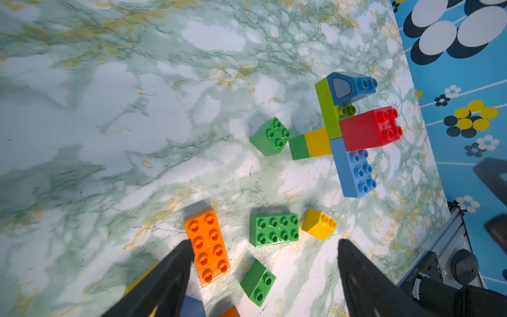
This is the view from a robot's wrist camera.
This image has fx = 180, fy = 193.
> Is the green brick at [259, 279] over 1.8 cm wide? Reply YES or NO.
YES
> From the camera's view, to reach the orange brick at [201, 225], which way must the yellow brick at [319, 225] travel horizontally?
left
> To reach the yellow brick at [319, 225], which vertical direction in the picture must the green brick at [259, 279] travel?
up
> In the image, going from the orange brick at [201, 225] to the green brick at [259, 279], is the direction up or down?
down
